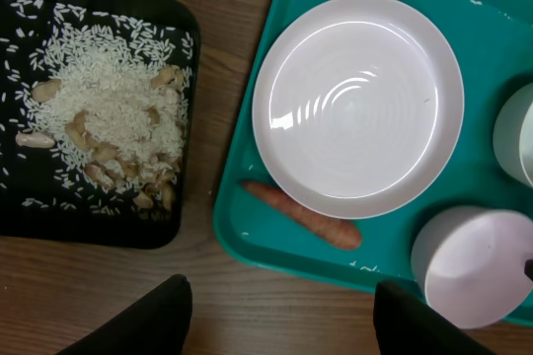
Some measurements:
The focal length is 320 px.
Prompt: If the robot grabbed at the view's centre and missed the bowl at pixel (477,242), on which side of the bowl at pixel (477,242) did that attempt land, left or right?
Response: left

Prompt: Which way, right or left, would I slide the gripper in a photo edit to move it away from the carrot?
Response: left

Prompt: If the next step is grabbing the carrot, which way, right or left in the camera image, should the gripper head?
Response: right

